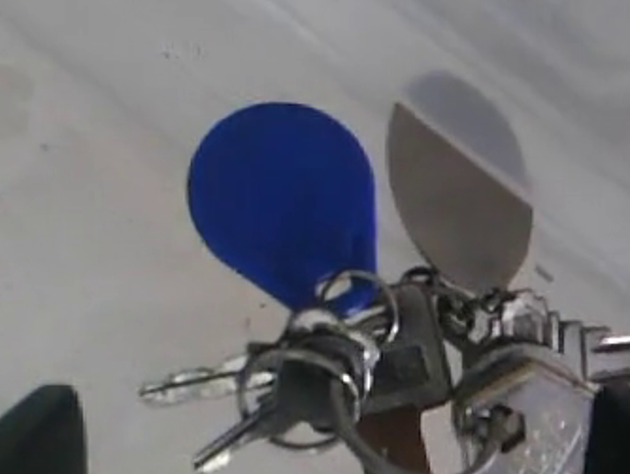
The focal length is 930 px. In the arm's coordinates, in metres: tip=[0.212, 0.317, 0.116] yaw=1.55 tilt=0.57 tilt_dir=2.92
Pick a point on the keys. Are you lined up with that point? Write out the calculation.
Keys: pixel (393, 354)
Spot straight below the gripper: (324, 434)
Error right in the picture ~ 0.012 m
Error up in the picture ~ 0.013 m
Picture right, in the arm's axes = (cos(yaw), sin(yaw)) = (cos(1.55), sin(1.55)) = (0.021, 1.000)
Picture up, in the arm's axes = (-sin(yaw), cos(yaw)) = (-1.000, 0.021)
Move = error right * picture right + error up * picture up = 0.012 * (0.021, 1.000) + 0.013 * (-1.000, 0.021) = (-0.013, 0.012) m
New position = tip + move = (0.212, 0.317) + (-0.013, 0.012) = (0.199, 0.329) m
Length of the move = sqrt((-0.013)**2 + 0.012**2) = 0.018 m
Lined up (within 0.02 m)? 0.018 < 0.02, so yes
